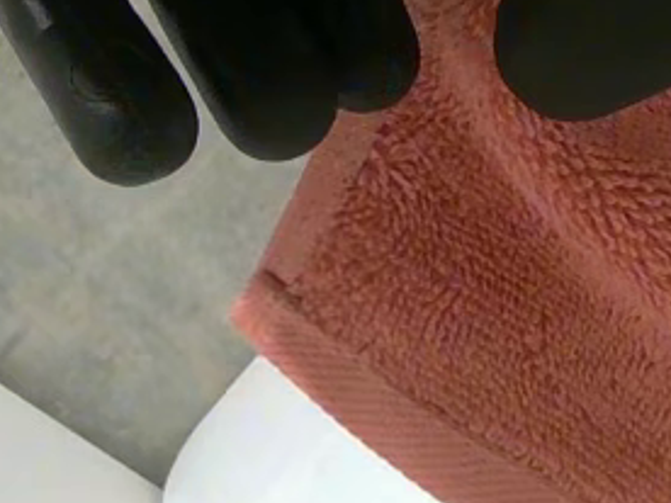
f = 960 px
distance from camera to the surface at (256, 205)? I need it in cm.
~66.0 cm
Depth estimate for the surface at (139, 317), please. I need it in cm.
~66.9 cm
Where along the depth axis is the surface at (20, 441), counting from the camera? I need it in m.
~0.614 m
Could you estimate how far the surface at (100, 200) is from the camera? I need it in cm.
~64.0 cm
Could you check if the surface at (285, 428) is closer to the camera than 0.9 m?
Yep
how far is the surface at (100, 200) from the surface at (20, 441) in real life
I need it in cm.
~15.9 cm
